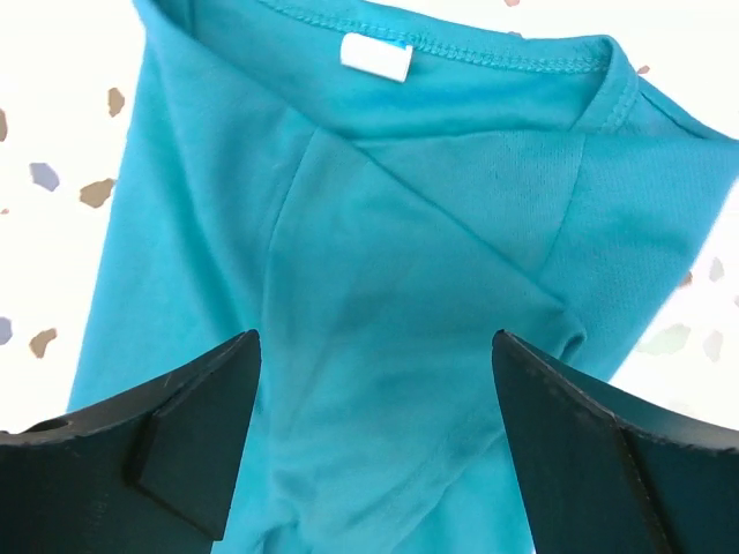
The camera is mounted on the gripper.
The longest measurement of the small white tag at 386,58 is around 2.8 centimeters.
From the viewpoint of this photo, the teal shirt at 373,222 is 18.6 centimeters away.
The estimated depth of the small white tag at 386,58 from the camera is 17.6 centimeters.
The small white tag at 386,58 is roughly 1.3 centimeters across.
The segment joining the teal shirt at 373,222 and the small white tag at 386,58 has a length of 6.4 centimeters.
